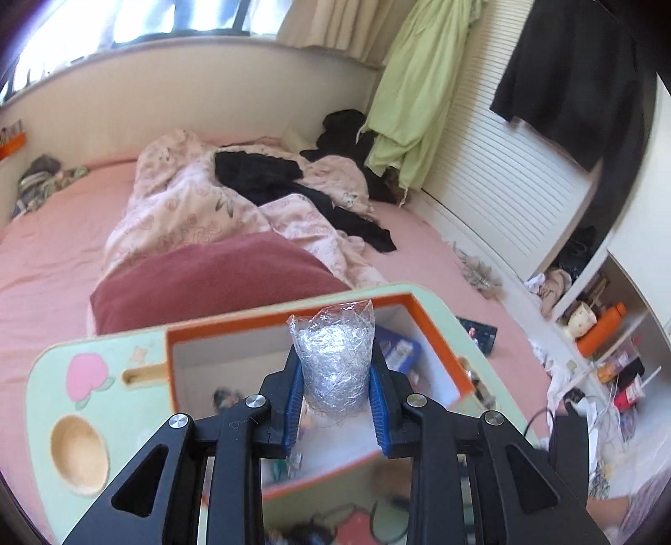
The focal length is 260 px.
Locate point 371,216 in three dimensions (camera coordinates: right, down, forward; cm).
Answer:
(11.3, -21.4, 78.0)

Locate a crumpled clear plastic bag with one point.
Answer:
(334,352)

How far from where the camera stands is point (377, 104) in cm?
83.2

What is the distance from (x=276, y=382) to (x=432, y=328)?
20.0cm

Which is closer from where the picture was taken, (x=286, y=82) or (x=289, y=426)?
(x=289, y=426)

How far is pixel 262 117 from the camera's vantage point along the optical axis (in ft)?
3.28

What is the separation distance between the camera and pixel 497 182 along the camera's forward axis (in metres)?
0.71

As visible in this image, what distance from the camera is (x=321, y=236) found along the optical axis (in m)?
0.55

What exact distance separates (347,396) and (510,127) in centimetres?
95.5

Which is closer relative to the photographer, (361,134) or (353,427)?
(353,427)

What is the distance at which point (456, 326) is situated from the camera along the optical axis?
0.36m

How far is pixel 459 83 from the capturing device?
2.238 feet

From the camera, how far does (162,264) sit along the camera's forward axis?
28.7 centimetres

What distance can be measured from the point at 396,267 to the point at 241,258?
1.622ft

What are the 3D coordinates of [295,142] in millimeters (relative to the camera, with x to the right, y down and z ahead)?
(-182, -667, 1075)

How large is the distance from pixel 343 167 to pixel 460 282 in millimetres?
586

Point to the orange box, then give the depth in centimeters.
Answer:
(436, 356), 23.8 centimeters

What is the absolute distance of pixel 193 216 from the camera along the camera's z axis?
41.6cm
